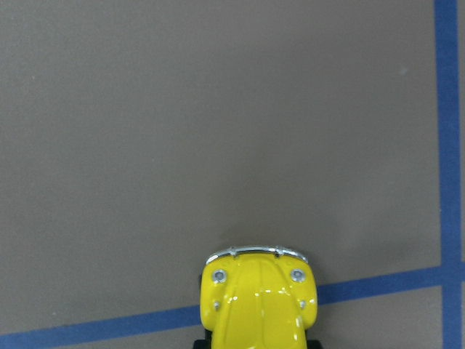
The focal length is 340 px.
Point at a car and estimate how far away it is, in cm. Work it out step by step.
Location: (259, 303)
Endpoints: (200, 297), (316, 297)
Apparent span = 316 − 200 = 116 px
True span ≈ 4.5 cm
Distance from the camera = focal length × true span / apparent span = 340 × 4.5 / 116 = 13.2 cm
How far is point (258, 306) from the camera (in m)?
0.124
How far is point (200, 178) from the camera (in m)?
0.149
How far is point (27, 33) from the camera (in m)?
0.134
